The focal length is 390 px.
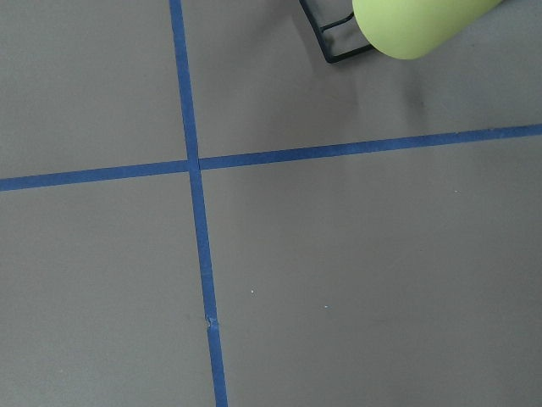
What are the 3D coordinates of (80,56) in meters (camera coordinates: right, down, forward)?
(-0.160, -0.126, 0.331)

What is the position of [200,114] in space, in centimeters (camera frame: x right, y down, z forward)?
(-6.1, -7.9, 33.8)

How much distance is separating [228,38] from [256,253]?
186mm

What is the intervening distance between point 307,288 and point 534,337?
0.712 ft

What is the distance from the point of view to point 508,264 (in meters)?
0.359

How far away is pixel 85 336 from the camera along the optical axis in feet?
1.087

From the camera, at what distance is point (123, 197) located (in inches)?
13.11

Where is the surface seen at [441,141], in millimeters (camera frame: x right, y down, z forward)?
(153, -58, 354)

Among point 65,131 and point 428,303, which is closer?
point 65,131

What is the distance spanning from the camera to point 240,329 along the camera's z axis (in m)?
0.341

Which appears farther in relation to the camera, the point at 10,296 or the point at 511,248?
the point at 511,248

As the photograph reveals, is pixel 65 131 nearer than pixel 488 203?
Yes

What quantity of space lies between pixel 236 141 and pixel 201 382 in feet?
0.690

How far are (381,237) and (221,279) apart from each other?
5.73 inches

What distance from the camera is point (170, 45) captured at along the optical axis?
336 mm

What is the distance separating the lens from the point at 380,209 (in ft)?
1.148

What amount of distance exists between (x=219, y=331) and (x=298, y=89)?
0.221 metres

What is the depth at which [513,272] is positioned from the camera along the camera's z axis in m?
0.359

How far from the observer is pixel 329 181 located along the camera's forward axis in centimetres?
34.6

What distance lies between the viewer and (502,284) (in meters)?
0.358

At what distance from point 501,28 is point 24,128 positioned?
0.429 meters
